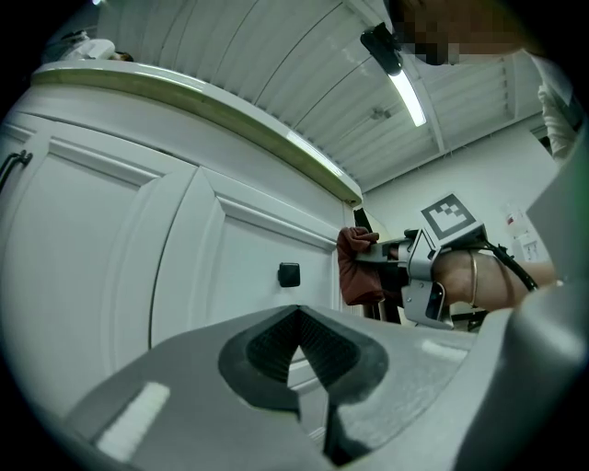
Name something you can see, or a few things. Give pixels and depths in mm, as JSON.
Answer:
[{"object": "square drawer knob", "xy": [289, 273], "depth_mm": 171}, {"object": "cloth", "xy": [360, 268], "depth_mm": 221}]

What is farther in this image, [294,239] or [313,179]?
[313,179]

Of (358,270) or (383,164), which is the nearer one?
(358,270)

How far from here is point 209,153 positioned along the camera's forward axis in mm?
155

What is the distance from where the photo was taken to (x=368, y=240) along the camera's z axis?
0.215 meters

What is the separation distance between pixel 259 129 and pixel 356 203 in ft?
0.949

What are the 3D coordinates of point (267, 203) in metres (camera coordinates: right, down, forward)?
(-0.039, -0.045, 0.191)

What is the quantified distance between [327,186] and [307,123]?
2.251m

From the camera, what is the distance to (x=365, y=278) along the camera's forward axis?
20.7 cm

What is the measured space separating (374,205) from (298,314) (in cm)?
310.6

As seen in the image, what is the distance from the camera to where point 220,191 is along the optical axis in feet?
0.499

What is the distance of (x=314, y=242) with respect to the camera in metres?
0.236

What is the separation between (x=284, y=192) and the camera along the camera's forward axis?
22.4cm

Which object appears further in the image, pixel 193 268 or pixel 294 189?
pixel 294 189

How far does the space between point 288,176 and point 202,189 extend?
5.90 inches

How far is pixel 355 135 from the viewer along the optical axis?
6.135ft

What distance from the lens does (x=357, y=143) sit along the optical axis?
6.565 ft

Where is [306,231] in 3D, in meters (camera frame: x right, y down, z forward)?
(0.019, -0.007, 0.226)
